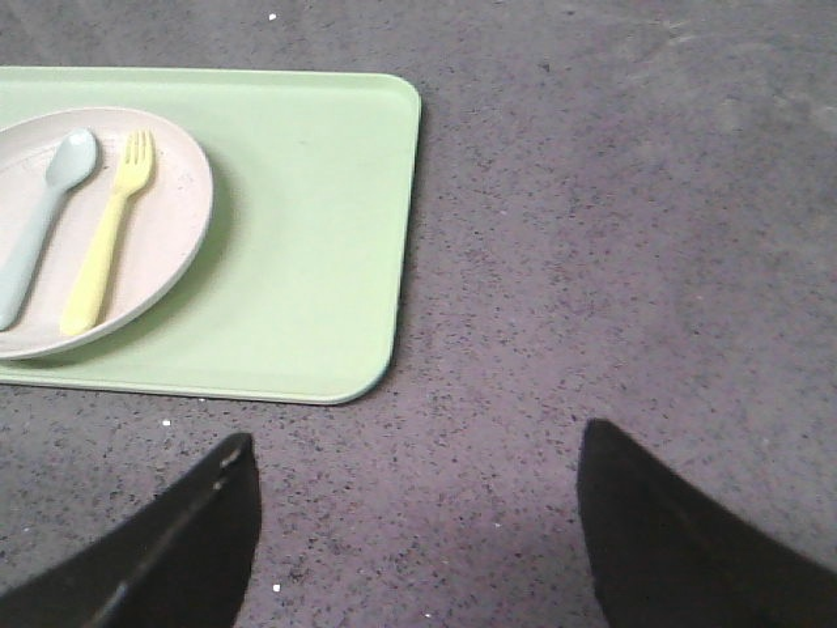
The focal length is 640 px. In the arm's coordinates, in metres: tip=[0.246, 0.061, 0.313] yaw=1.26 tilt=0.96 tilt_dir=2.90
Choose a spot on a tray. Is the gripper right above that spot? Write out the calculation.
Tray: pixel (280, 313)
Going straight down, the gripper lands: below the picture
Error right in the picture ≈ -0.104 m
Error up in the picture ≈ 0.168 m
Picture right, in the arm's axes = (cos(yaw), sin(yaw)) = (cos(1.26), sin(1.26)) = (0.306, 0.952)
Picture up, in the arm's axes = (-sin(yaw), cos(yaw)) = (-0.952, 0.306)
Move = error right × picture right + error up × picture up = -0.104 × (0.306, 0.952) + 0.168 × (-0.952, 0.306) = (-0.192, -0.048) m
Goal = tip + move = (0.246, 0.061) + (-0.192, -0.048) = (0.054, 0.013) m
Distance to move = √((-0.192)² + (-0.048)²) = 0.198 m
Lined up (within 0.02 m)? 0.198 ≥ 0.02, so no
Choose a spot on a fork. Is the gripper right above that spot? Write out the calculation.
Fork: pixel (83, 308)
Going straight down, the gripper lands: below the picture
Error right in the picture ≈ -0.215 m
Error up in the picture ≈ 0.168 m
Picture right, in the arm's axes = (cos(yaw), sin(yaw)) = (cos(1.26), sin(1.26)) = (0.306, 0.952)
Picture up, in the arm's axes = (-sin(yaw), cos(yaw)) = (-0.952, 0.306)
Move = error right × picture right + error up × picture up = -0.215 × (0.306, 0.952) + 0.168 × (-0.952, 0.306) = (-0.226, -0.153) m
Goal = tip + move = (0.246, 0.061) + (-0.226, -0.153) = (0.020, -0.092) m
Distance to move = √((-0.226)² + (-0.153)²) = 0.273 m
Lined up (within 0.02 m)? 0.273 ≥ 0.02, so no
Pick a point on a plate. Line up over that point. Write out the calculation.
Plate: pixel (166, 219)
Going straight down, the gripper lands: below the picture
Error right in the picture ≈ -0.183 m
Error up in the picture ≈ 0.239 m
Picture right, in the arm's axes = (cos(yaw), sin(yaw)) = (cos(1.26), sin(1.26)) = (0.306, 0.952)
Picture up, in the arm's axes = (-sin(yaw), cos(yaw)) = (-0.952, 0.306)
Move = error right × picture right + error up × picture up = -0.183 × (0.306, 0.952) + 0.239 × (-0.952, 0.306) = (-0.284, -0.101) m
Goal = tip + move = (0.246, 0.061) + (-0.284, -0.101) = (-0.038, -0.040) m
Distance to move = √((-0.284)² + (-0.101)²) = 0.301 m
Lined up before moving (within 0.02 m)? 0.301 ≥ 0.02, so no
